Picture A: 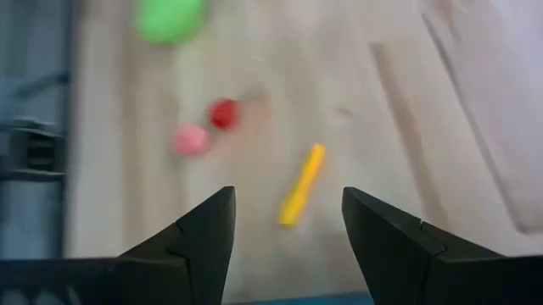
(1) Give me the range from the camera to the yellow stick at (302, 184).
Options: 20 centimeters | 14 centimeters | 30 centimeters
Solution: 20 centimeters
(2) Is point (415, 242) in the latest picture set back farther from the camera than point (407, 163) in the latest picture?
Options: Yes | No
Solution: No
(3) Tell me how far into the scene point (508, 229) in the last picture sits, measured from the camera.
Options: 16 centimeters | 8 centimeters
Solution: 16 centimeters
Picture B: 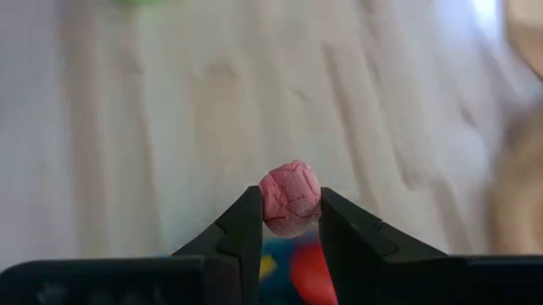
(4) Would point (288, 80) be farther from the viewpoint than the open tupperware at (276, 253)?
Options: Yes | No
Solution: Yes
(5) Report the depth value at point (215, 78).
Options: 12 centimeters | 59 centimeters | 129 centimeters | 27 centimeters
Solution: 27 centimeters
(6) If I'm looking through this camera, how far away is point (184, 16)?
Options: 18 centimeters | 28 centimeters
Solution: 28 centimeters
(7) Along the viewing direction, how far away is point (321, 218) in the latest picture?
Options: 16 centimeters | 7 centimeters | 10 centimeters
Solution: 10 centimeters
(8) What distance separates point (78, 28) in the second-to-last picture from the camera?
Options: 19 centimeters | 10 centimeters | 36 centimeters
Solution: 36 centimeters
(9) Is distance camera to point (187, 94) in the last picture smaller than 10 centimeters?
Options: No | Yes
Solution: No
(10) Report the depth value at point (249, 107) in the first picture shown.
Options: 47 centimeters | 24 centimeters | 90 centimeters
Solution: 24 centimeters
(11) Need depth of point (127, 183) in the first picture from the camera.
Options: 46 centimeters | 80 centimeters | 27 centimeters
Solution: 27 centimeters
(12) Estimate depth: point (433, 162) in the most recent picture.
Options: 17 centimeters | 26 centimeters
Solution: 26 centimeters
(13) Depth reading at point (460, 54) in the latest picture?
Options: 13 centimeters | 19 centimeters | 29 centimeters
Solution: 29 centimeters
